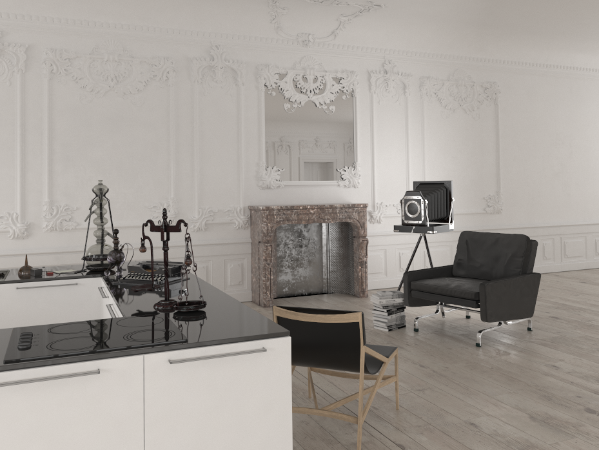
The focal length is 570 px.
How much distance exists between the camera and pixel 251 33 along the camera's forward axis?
7.30m

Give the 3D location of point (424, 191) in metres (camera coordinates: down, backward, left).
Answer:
(-0.39, -6.60, -1.45)

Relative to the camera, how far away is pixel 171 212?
23.0 feet

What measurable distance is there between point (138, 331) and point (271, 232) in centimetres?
478

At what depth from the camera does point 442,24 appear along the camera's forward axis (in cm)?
806

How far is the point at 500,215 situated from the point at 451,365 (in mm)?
4933

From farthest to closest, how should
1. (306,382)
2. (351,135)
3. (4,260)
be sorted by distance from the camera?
(351,135)
(4,260)
(306,382)

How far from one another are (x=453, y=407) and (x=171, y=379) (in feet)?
7.82

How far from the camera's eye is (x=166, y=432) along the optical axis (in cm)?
216

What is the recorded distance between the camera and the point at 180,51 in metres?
6.97

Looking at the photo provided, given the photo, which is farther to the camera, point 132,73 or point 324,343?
point 132,73

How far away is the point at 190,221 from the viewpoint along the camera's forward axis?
7.16 m

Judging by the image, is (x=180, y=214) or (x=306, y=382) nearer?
(x=306, y=382)

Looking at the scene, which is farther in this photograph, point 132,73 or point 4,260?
point 132,73

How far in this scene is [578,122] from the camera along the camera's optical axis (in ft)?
31.9

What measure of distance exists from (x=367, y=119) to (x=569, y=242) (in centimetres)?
432

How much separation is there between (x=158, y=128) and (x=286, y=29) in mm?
2179

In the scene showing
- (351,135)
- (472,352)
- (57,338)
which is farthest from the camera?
(351,135)

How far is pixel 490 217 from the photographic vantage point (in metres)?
9.04

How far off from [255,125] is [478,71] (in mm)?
3840

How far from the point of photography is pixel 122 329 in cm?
237

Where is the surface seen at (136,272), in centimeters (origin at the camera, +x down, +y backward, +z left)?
(30, -366, 104)

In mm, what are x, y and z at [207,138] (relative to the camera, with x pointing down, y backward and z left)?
(-1099, -7174, 1174)
